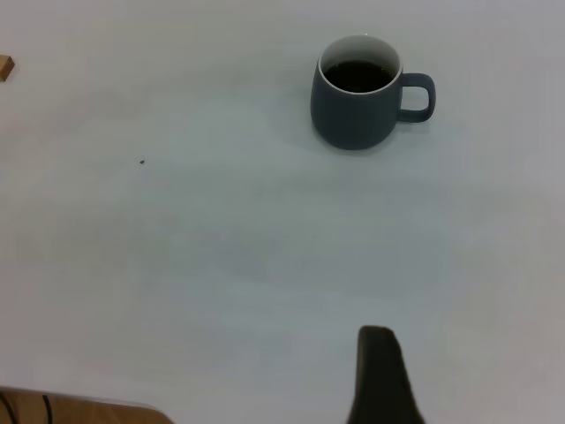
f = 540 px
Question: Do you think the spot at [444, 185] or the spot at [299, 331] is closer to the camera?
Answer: The spot at [299, 331]

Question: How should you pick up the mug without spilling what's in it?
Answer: Grip it firmly and keep it upright.

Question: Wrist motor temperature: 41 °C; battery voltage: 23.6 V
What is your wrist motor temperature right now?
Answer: My wrist motor temperature is 41 °C.

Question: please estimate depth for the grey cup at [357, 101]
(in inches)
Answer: 19.9 inches

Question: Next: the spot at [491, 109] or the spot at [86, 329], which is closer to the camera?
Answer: The spot at [86, 329]

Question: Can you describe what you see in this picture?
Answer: A dark grey mug holding a dark liquid stands on a pale, mostly empty surface, with a black gripper part at the bottom edge and small brown areas at the left.

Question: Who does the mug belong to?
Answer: I can't tell who owns the mug from this photo.

